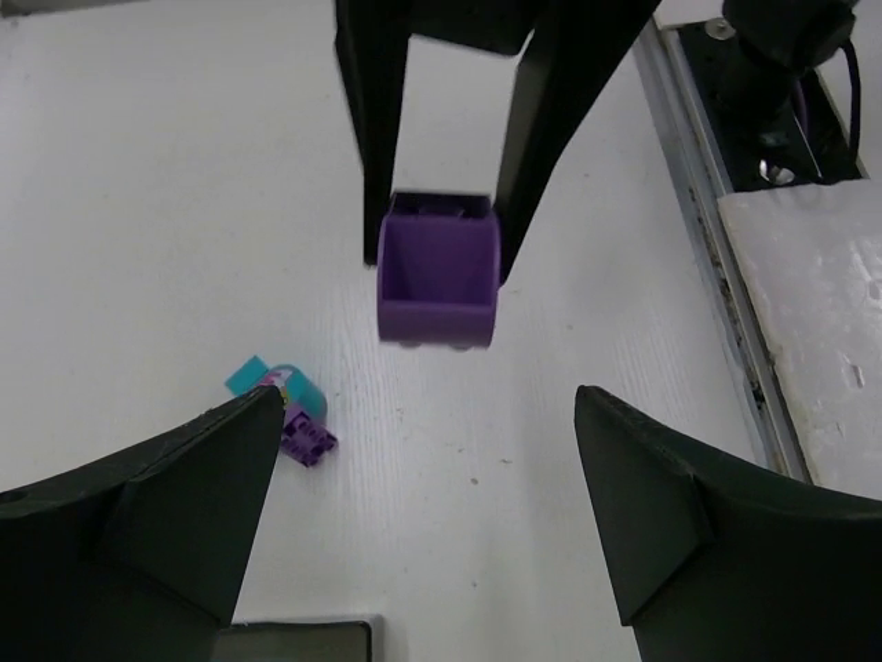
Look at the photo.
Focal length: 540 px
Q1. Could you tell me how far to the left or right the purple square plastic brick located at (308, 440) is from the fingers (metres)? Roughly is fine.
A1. 0.09 metres to the left

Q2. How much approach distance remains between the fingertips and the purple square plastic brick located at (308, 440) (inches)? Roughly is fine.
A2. ~4 inches

